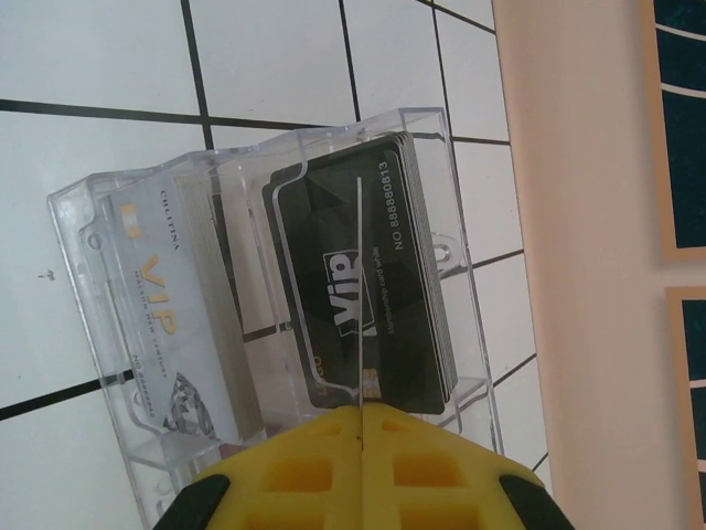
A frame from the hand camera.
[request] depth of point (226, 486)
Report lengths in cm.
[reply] 6.1 centimeters
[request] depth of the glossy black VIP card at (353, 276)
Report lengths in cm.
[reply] 14.1 centimeters
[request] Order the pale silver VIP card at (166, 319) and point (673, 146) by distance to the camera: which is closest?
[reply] The pale silver VIP card at (166, 319)
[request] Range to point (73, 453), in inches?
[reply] 5.9 inches
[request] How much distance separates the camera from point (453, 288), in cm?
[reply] 32.1 centimeters
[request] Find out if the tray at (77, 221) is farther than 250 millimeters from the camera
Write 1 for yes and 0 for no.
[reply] 0
